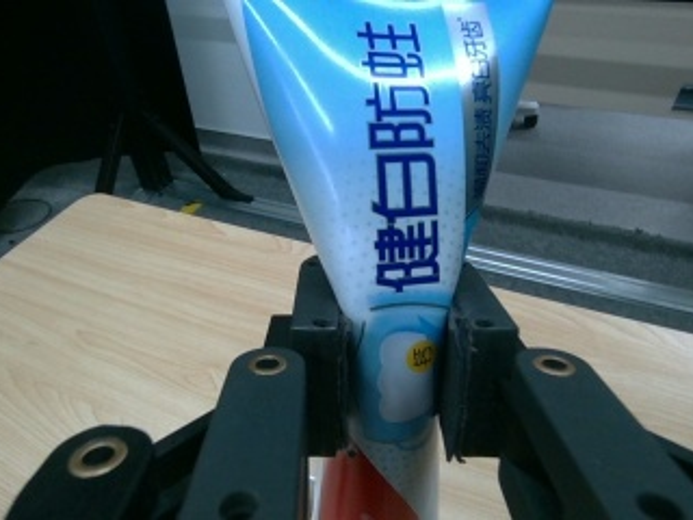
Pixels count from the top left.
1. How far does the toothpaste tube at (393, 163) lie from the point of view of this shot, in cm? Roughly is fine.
roughly 7 cm
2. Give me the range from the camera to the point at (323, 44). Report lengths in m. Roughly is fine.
roughly 0.07 m
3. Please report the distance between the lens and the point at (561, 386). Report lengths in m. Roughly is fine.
roughly 0.07 m
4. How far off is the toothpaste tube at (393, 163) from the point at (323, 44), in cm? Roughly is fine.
roughly 2 cm
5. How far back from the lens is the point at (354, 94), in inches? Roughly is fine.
roughly 3 in
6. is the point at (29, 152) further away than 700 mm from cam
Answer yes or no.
yes
